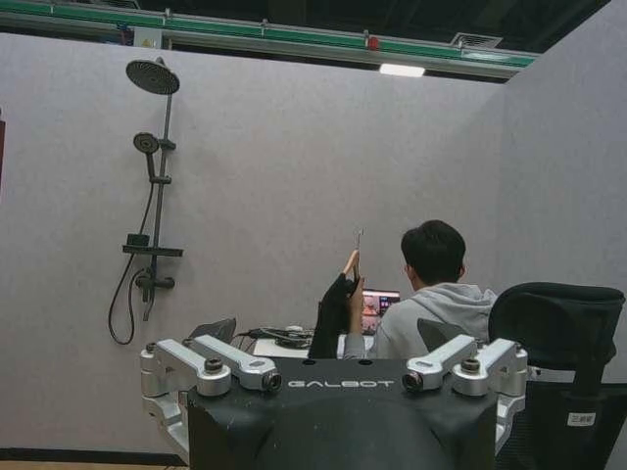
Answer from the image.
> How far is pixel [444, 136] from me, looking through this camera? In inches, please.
About 83.9 inches
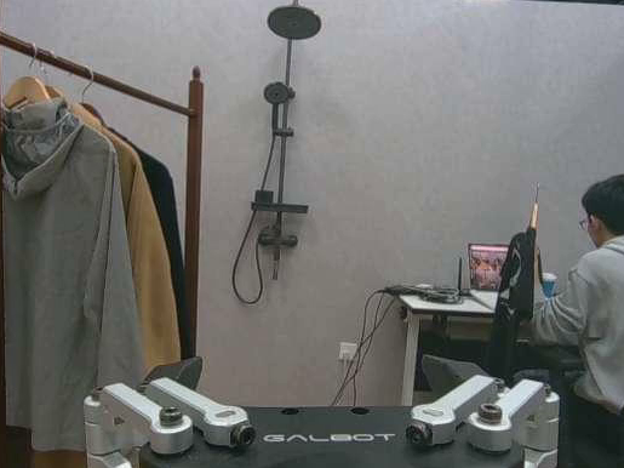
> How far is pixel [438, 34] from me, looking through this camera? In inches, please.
About 94.6 inches
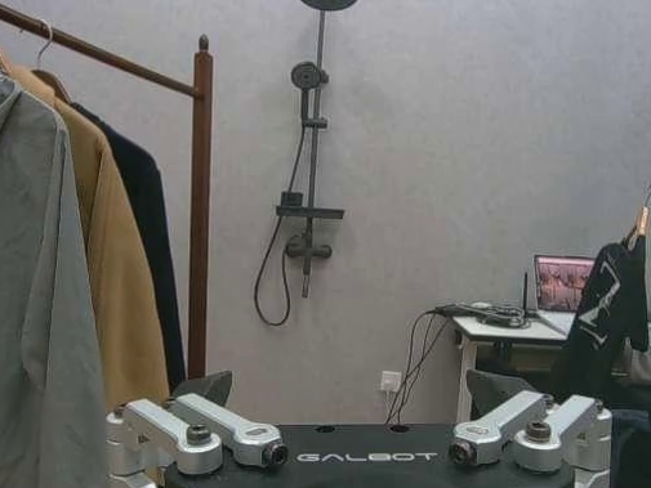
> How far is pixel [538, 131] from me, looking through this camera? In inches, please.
About 84.9 inches
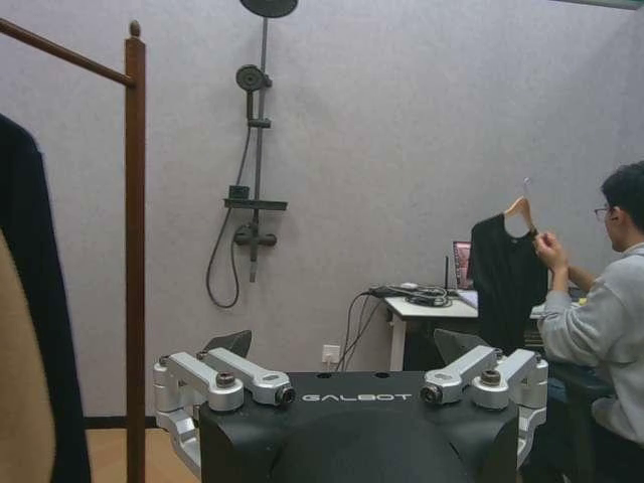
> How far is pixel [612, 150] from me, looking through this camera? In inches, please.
About 80.4 inches
